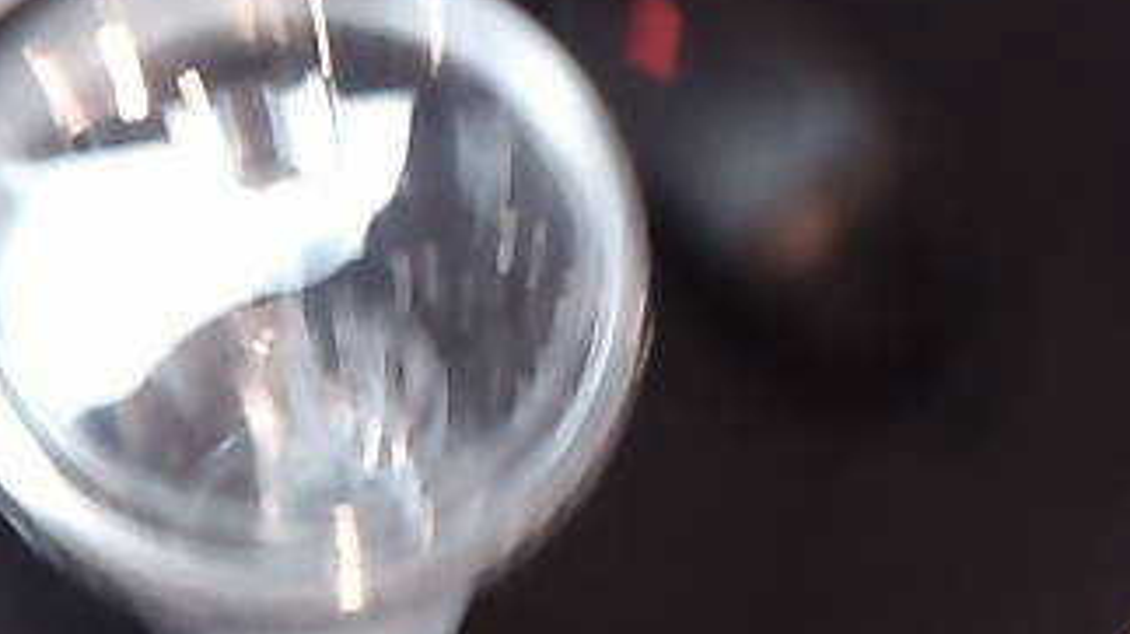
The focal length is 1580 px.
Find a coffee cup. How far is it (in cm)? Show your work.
Position in the image: (274, 306)
Endpoints: (16, 29), (547, 527)
Span in the image = sqrt((547 - 16)^2 + (527 - 29)^2) = 728 px
Actual span: about 9.9 cm
Distance from the camera = focal length * actual span / span in the image = 1580 * 9.9 / 728 = 21.5 cm
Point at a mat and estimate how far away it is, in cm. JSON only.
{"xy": [1002, 555], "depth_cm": 33.7}
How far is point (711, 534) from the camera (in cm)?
33.4
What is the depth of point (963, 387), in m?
0.35
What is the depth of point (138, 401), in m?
0.20
